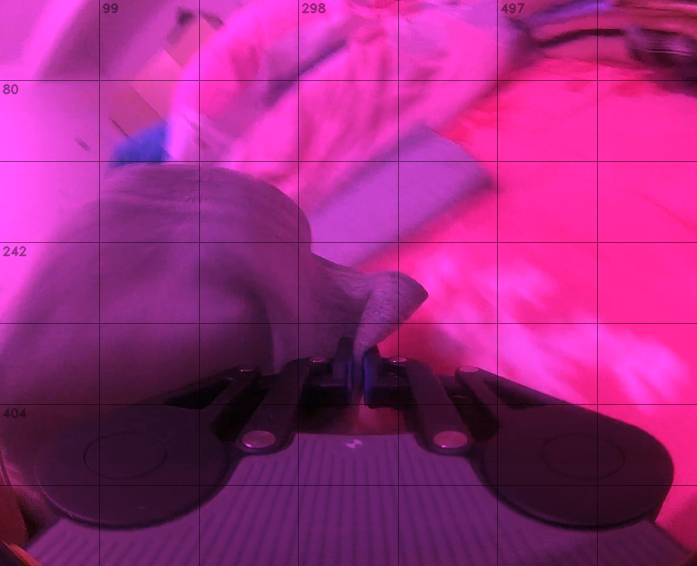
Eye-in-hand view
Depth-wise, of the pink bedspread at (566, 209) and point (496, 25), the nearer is the pink bedspread at (566, 209).
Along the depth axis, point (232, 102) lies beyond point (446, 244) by 37.3 centimeters.
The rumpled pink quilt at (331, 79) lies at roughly 47.0 centimeters from the camera.
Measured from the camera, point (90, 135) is 153.0 centimeters away.
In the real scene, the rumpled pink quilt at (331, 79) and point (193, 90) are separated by 37.7 centimeters, point to point.
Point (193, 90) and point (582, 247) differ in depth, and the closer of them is point (582, 247).
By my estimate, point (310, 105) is 49.9 centimeters from the camera.
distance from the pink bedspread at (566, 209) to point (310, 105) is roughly 46.3 centimeters
